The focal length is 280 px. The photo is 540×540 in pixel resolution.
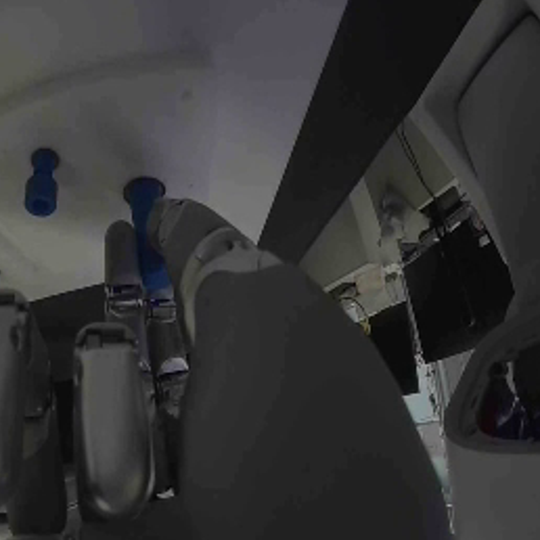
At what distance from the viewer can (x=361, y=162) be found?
19.1 centimetres

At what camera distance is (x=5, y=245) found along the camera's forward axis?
115 millimetres

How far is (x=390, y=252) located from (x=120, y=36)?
1328 mm

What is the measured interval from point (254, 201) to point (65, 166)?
11.8 centimetres

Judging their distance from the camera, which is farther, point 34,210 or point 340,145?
point 340,145

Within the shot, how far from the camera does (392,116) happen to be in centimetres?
15.9

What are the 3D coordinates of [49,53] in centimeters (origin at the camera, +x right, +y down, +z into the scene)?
(-6.8, -6.2, 6.5)

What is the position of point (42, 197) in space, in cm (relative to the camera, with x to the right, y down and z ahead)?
(-8.2, -2.5, 8.1)

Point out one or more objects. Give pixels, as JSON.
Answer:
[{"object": "blue peg", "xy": [145, 214]}]

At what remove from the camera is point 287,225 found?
0.769ft

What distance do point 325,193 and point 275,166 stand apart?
59mm

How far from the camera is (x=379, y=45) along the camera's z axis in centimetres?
11.4

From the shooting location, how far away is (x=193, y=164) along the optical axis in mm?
135

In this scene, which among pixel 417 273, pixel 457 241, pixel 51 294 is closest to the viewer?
pixel 51 294

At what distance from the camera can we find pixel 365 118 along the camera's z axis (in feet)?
0.506

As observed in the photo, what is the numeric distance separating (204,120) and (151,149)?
2.5 cm

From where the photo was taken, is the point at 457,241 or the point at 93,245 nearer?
the point at 93,245

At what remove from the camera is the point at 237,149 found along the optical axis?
14.4cm
